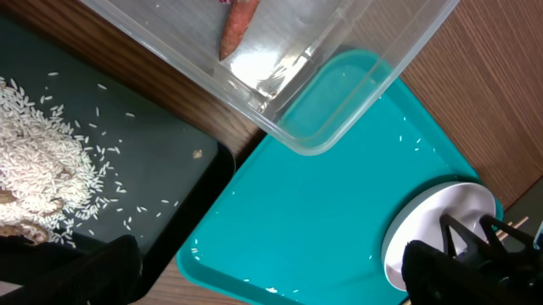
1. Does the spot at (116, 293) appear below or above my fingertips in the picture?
below
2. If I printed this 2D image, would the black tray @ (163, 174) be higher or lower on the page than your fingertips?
higher
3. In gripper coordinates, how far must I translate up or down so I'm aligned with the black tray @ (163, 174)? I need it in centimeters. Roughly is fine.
down 6 cm
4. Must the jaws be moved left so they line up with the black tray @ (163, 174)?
yes
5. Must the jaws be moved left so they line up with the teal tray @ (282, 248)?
no
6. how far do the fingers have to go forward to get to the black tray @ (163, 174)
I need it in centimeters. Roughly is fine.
15 cm
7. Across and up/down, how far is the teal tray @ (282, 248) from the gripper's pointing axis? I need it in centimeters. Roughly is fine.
right 1 cm, then down 18 cm
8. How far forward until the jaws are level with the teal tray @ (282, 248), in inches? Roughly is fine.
7 in
